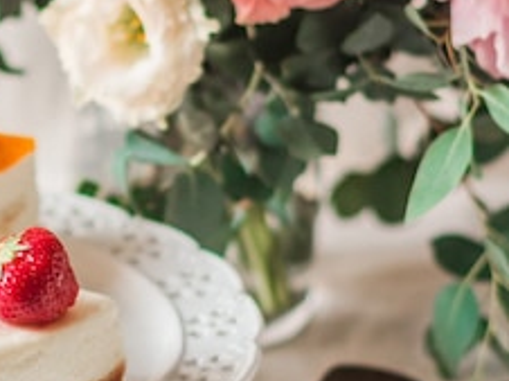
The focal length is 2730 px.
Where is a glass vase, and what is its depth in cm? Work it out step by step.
Position in the image: (280, 262)
Opposite edges: (280, 343), (291, 195)
Size in pixels = sqrt((291 - 280)^2 + (343 - 195)^2) = 148 px
Physical size ≈ 7.1 cm
Distance from the camera = focal length * physical size / size in pixels = 2730 * 7.1 / 148 = 131.0 cm
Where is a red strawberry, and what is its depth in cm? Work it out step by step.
Position in the image: (30, 278)
Opposite edges: (14, 323), (48, 231)
Size in pixels = sqrt((48 - 14)^2 + (323 - 231)^2) = 98 px
Physical size ≈ 3.8 cm
Distance from the camera = focal length * physical size / size in pixels = 2730 * 3.8 / 98 = 105.9 cm
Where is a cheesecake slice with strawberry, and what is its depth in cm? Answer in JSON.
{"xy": [10, 341], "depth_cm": 104.1}
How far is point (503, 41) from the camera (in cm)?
105.4
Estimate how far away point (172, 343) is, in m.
1.10
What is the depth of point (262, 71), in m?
1.13
